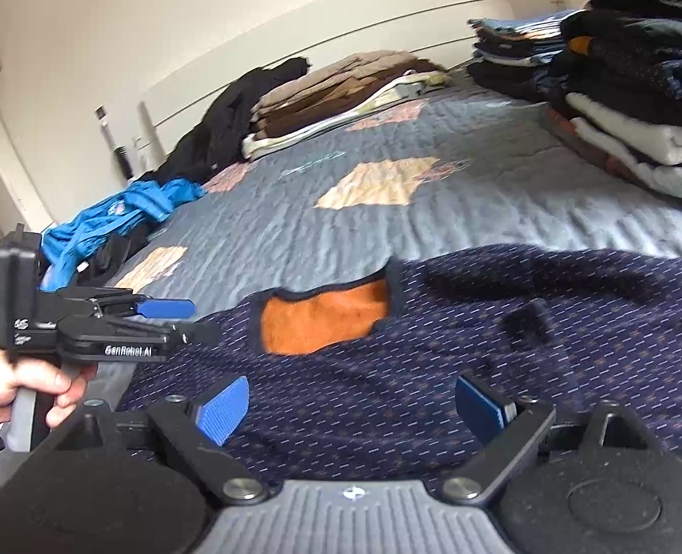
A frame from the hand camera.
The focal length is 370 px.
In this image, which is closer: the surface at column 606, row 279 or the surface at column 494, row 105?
surface at column 606, row 279
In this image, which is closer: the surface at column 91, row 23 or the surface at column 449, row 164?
surface at column 449, row 164
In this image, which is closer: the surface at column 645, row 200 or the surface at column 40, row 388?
surface at column 40, row 388
